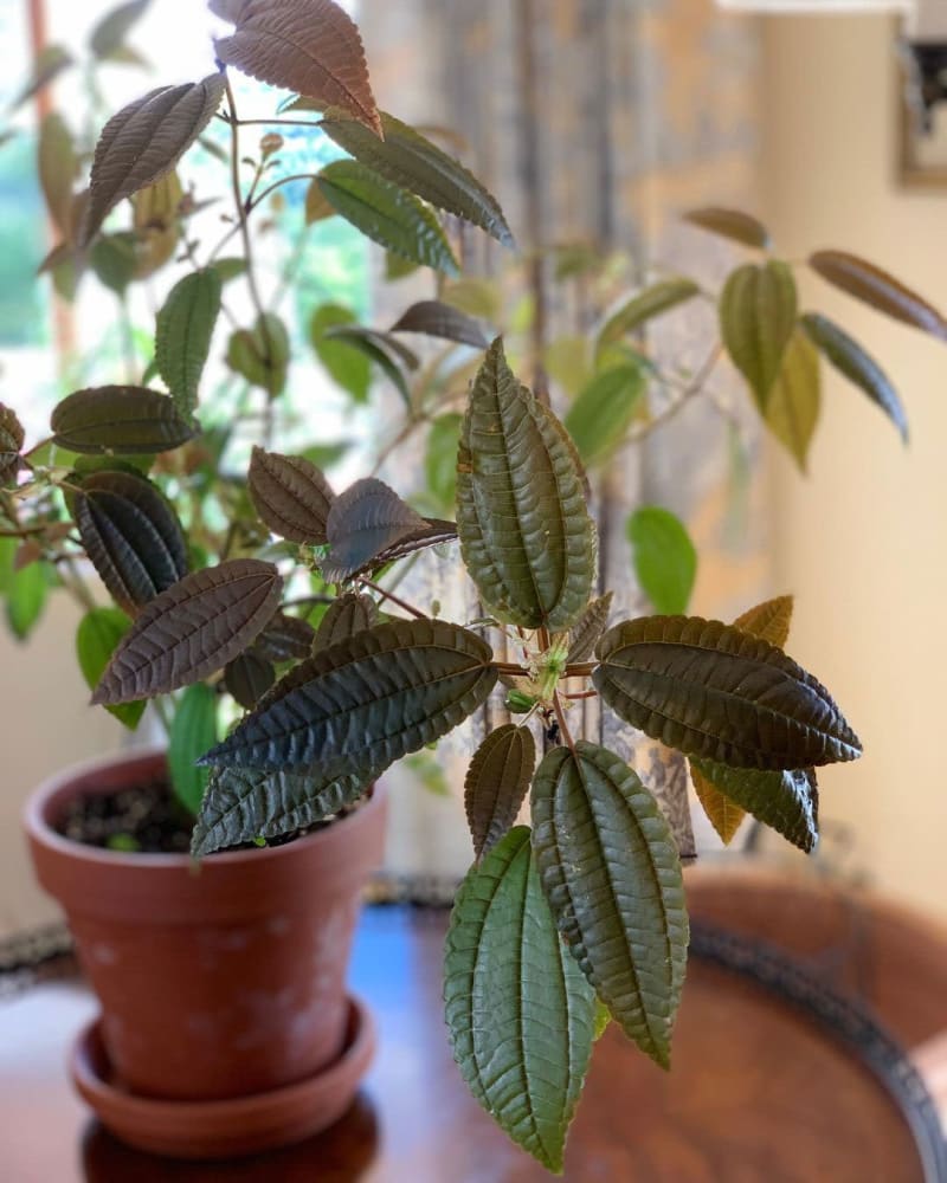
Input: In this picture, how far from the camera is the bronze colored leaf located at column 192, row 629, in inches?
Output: 28.7 in
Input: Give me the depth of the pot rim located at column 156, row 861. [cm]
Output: 93.0 cm
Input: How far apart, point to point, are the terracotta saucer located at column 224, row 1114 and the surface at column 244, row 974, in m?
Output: 0.066 m
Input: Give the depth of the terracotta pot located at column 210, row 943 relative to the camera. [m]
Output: 0.945 m
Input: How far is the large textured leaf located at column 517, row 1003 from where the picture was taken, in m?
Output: 0.698 m
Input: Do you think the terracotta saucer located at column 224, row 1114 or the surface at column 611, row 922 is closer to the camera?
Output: the surface at column 611, row 922
